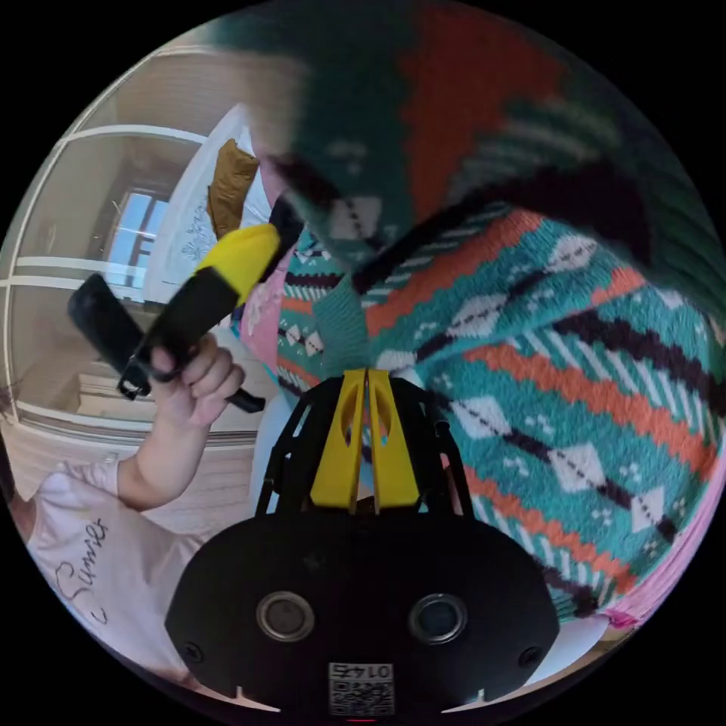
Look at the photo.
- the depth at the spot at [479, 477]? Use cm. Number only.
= 13.6
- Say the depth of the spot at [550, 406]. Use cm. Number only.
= 10.6
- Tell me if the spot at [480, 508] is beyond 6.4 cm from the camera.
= yes
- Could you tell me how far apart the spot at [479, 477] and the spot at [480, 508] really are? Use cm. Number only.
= 2.8
